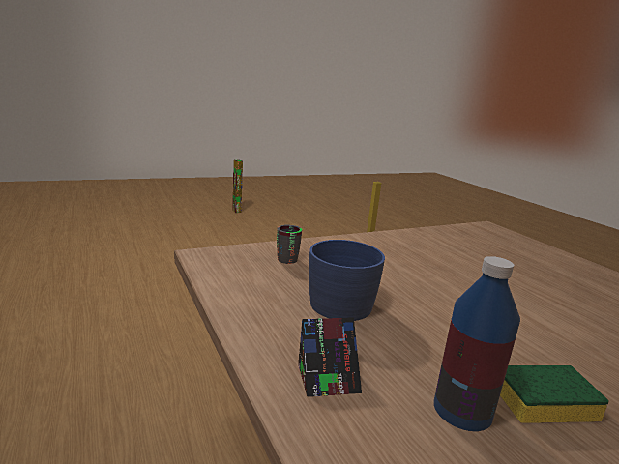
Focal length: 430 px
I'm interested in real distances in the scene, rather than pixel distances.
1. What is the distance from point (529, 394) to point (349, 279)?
28cm
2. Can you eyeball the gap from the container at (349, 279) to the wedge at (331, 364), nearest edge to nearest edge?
10cm
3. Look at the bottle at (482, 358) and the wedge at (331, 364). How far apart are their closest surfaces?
9cm
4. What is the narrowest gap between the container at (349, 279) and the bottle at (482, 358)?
18cm
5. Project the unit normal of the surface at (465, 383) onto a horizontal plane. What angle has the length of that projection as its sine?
90 degrees
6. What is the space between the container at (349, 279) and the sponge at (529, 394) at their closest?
21cm
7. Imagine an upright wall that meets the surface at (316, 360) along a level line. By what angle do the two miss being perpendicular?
48 degrees
